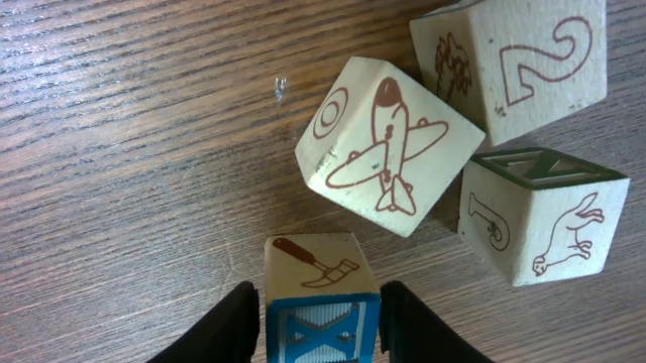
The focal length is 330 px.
The correct sideways move for the gripper to line up with the cream wooden letter cube at (541, 202) is to the right.
Direction to move the gripper sideways, away from the airplane cube at (387, 146): left.
Vertical direction in the photo, the airplane cube at (387, 146) to the cream wooden letter cube at (541, 202): down.
